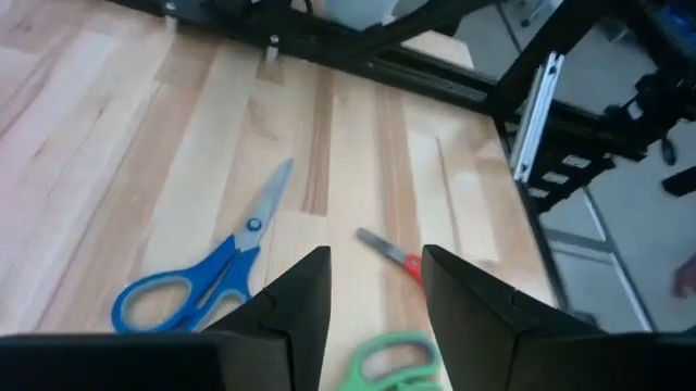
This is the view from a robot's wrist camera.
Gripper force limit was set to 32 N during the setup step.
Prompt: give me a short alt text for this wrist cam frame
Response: Gripper over scissors on a wooden table

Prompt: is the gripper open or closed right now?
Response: Open

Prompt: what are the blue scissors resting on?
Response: The blue scissors are on the wooden tabletop.

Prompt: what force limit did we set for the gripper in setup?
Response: The gripper force limit was set to 32 N.

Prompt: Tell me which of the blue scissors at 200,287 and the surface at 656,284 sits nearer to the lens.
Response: The blue scissors at 200,287.

